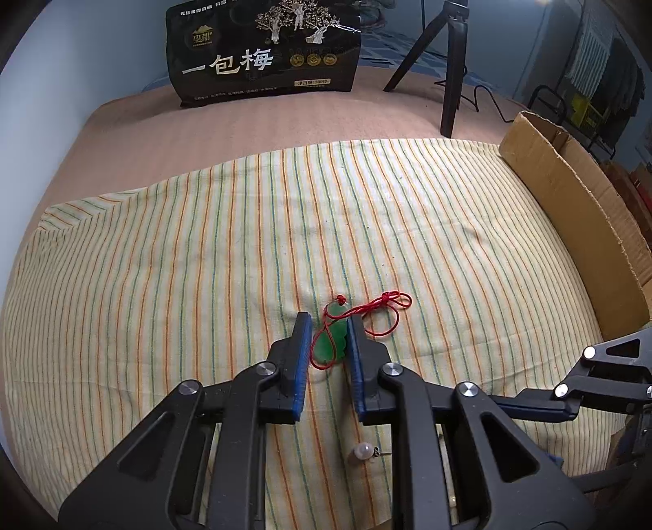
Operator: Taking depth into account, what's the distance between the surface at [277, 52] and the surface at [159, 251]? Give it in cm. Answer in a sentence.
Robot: The estimated distance from the surface at [159, 251] to the surface at [277, 52] is 25.4 centimeters.
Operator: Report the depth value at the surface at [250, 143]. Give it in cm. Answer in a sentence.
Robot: From the lens, the surface at [250, 143] is about 19.8 centimeters away.
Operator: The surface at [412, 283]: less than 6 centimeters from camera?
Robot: No
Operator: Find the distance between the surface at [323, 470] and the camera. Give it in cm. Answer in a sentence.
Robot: The surface at [323, 470] lies at roughly 8.3 centimeters from the camera.
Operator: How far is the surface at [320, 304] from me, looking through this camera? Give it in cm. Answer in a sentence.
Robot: In this image, the depth of the surface at [320, 304] is roughly 12.6 centimeters.
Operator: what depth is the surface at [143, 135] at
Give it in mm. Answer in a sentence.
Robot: The distance from the camera to the surface at [143, 135] is 210 millimeters.
